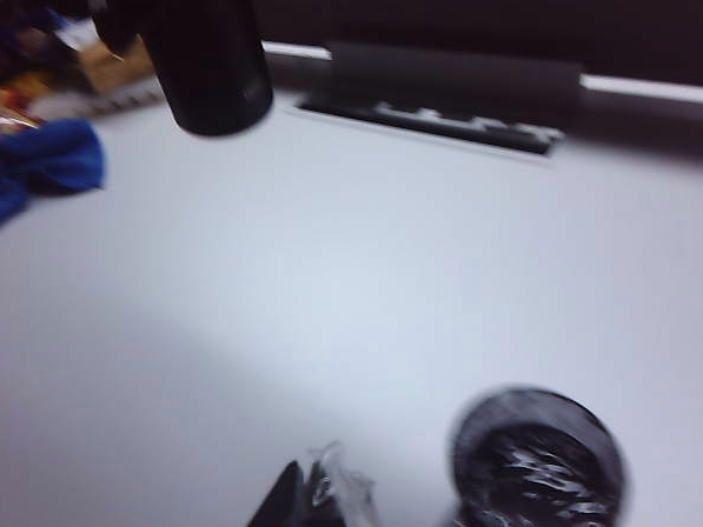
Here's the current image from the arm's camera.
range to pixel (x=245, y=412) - 16.3 inches
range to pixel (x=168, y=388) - 17.5 inches
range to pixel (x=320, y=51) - 33.0 inches
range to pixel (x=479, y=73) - 25.4 inches
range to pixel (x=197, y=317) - 19.7 inches
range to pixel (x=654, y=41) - 21.2 inches
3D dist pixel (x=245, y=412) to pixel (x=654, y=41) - 20.9 inches
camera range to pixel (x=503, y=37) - 25.0 inches
